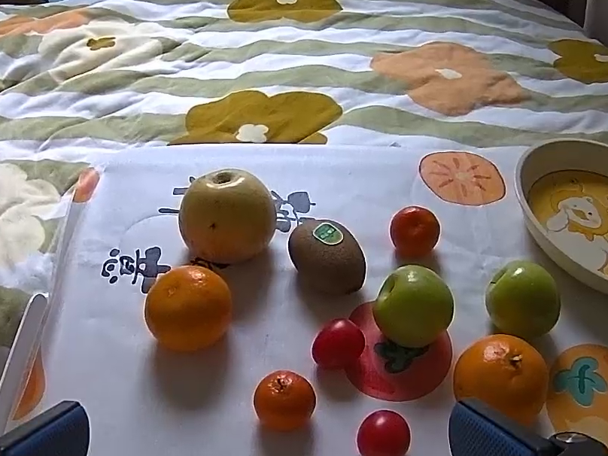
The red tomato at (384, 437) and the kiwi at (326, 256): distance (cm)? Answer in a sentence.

The red tomato at (384, 437) and the kiwi at (326, 256) sit about 13.8 cm from each other.

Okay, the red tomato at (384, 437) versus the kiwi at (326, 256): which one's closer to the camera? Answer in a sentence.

Looking at the red tomato at (384, 437) and the kiwi at (326, 256), what sits nearer the lens is the red tomato.

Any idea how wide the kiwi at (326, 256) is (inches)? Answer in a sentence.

The span of the kiwi at (326, 256) from edge to edge is 1.8 in.

